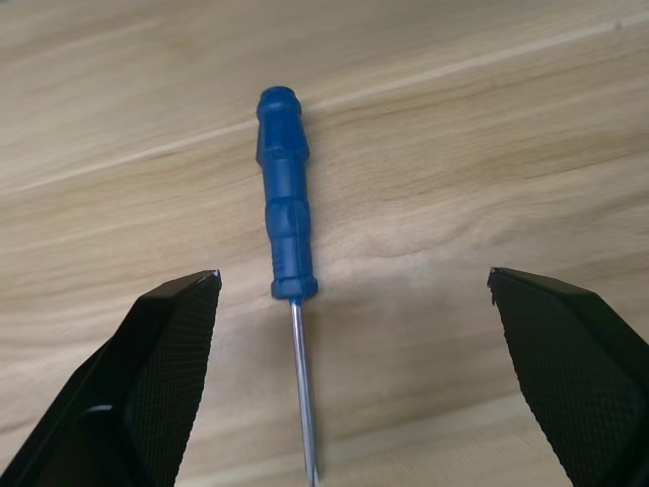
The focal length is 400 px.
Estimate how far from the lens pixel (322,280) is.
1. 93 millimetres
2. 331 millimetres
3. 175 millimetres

3

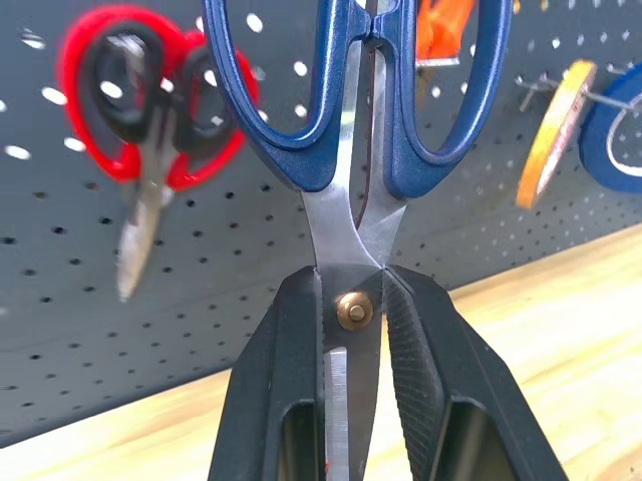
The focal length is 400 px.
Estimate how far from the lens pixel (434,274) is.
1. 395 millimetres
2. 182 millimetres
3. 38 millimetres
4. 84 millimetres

1

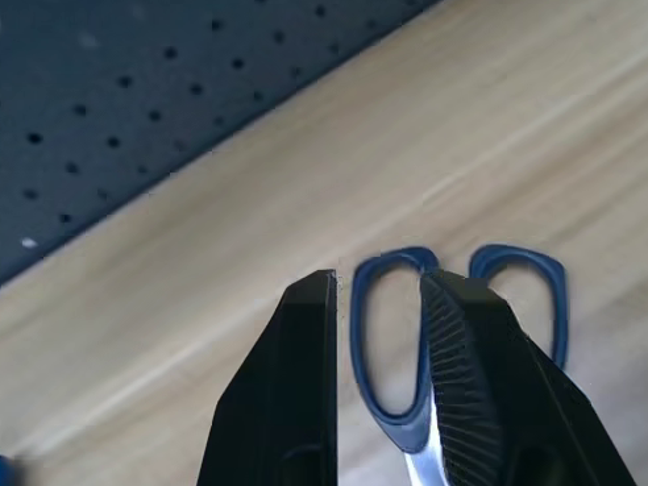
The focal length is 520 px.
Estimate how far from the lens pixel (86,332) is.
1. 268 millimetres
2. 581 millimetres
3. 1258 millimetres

1

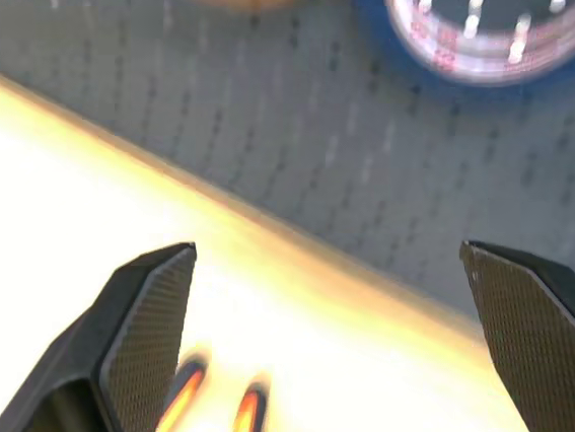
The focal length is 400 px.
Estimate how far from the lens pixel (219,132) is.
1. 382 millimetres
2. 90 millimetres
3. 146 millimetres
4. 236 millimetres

4

